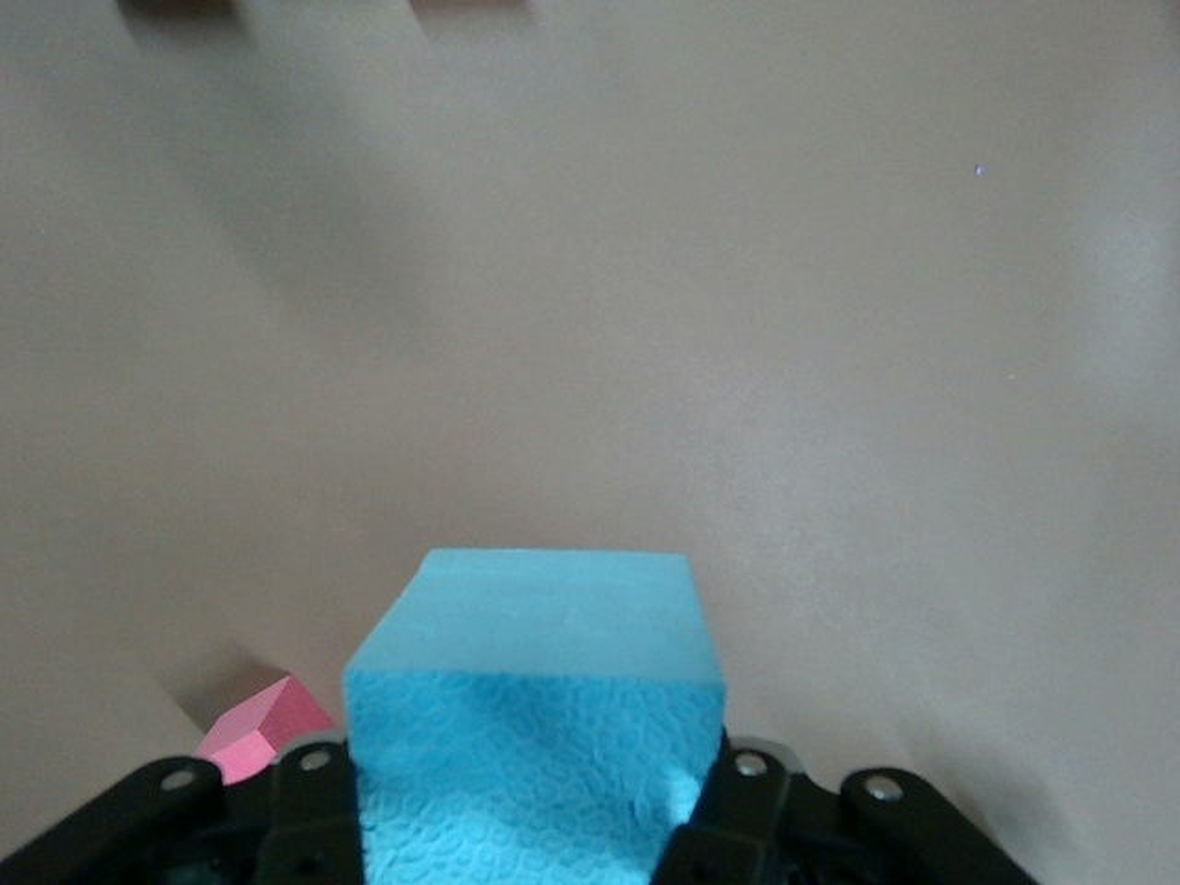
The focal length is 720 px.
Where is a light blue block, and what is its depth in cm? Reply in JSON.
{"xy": [535, 699], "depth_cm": 10.5}
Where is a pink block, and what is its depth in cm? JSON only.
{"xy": [251, 732], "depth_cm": 41.5}
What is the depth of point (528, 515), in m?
0.456
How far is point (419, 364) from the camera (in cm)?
42.5
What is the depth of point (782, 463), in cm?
46.0
